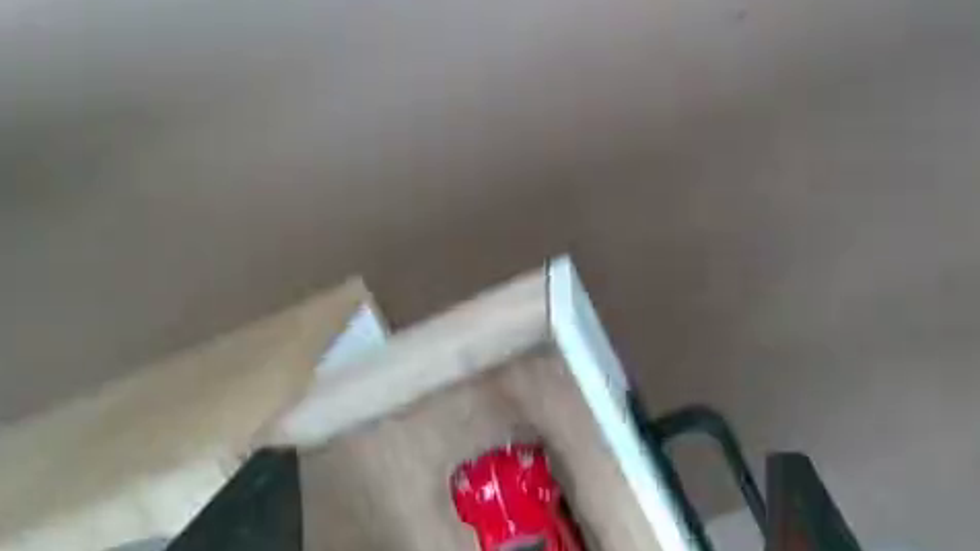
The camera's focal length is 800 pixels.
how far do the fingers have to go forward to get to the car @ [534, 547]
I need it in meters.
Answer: Something like 0.187 meters.
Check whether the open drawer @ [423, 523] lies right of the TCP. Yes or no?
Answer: no
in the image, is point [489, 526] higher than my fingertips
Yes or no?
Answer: No.
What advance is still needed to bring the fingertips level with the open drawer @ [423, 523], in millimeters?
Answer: Looks like 211 millimeters.
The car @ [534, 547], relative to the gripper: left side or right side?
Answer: For the car @ [534, 547], it's left.
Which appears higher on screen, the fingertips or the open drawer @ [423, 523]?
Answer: In the image, the fingertips appear higher than the open drawer @ [423, 523].
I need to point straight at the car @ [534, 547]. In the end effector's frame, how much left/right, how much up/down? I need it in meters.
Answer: Go 0.016 meters left and 0.129 meters down.
